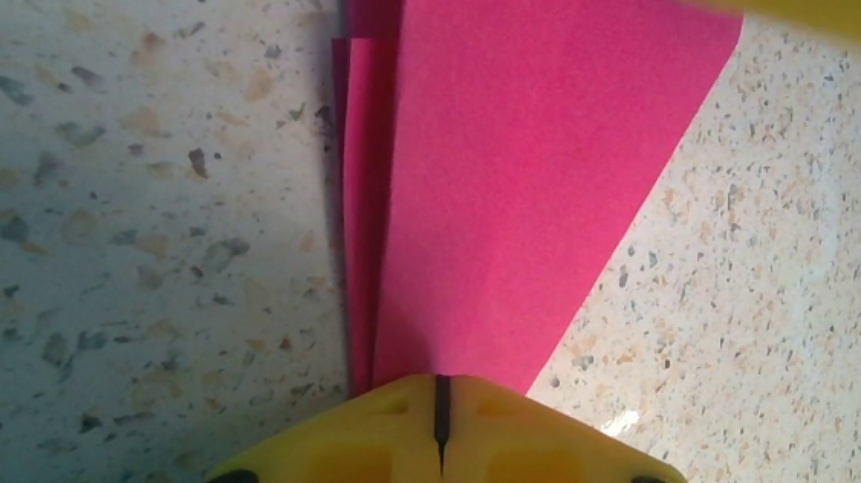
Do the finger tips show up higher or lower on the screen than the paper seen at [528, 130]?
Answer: In the picture, the finger tips appear lower than the paper seen at [528, 130].
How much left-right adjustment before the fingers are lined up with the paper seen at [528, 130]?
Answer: 1.4 centimetres right to line up with the paper seen at [528, 130].
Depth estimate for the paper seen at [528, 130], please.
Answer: Looks like 10.1 centimetres.
